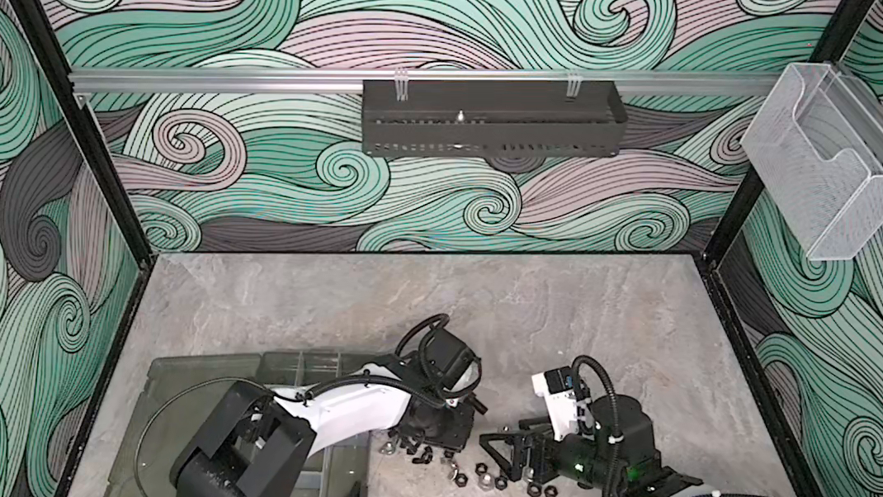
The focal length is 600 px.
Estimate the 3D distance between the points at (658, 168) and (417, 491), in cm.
74.1
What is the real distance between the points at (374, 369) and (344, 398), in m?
0.09
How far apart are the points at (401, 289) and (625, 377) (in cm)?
44.2
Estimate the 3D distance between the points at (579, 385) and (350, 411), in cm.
32.2
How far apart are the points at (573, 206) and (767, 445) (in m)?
0.54
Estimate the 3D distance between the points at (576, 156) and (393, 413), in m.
0.68
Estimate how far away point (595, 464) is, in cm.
73.9
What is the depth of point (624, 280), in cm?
119.7
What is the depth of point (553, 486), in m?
0.91
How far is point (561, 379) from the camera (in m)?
0.78
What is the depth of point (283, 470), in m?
0.51
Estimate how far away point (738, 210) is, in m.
1.16
